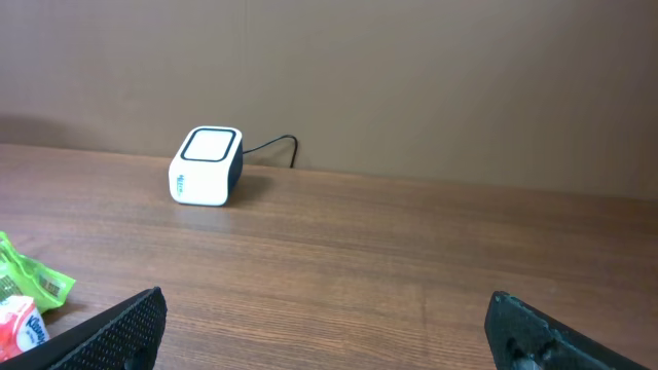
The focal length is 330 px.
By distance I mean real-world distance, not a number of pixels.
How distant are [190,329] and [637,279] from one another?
50.0cm

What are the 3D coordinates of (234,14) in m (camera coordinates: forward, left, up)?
(0.539, 0.148, 0.275)

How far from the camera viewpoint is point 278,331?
0.996ft

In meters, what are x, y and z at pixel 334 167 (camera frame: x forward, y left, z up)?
(0.635, -0.017, 0.032)

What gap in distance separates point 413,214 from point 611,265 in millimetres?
247

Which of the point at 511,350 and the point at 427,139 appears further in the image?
the point at 427,139

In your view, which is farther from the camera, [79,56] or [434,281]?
[79,56]

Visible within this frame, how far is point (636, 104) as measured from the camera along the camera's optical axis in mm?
519

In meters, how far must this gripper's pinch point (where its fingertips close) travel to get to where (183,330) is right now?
0.262

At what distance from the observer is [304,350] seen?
287 millimetres

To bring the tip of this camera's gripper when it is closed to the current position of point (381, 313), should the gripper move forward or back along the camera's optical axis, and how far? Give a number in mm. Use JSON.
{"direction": "forward", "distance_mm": 233}

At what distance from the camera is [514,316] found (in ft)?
0.266

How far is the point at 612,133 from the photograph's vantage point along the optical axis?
54.2 cm

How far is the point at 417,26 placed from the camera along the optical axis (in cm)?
51.2

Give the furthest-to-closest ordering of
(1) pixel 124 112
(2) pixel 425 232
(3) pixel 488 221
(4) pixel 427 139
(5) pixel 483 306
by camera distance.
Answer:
(1) pixel 124 112
(4) pixel 427 139
(3) pixel 488 221
(2) pixel 425 232
(5) pixel 483 306

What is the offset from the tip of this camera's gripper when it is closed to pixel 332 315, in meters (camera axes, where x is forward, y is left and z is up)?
(0.229, -0.007, -0.093)

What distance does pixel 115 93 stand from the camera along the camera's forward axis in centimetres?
62.7

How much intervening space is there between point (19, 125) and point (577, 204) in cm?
107.9

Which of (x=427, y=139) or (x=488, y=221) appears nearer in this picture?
(x=488, y=221)

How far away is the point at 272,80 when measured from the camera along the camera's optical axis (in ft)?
1.898

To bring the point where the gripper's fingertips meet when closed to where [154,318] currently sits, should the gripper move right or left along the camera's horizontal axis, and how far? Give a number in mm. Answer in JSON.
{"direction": "left", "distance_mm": 46}

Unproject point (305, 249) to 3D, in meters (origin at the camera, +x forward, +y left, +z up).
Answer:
(0.416, 0.025, -0.081)

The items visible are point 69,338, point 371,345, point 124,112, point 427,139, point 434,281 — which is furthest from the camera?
point 124,112

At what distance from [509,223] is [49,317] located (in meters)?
0.562

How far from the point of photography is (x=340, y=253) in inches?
16.16

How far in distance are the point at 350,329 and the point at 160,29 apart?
1.847 ft

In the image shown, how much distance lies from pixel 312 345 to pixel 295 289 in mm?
71
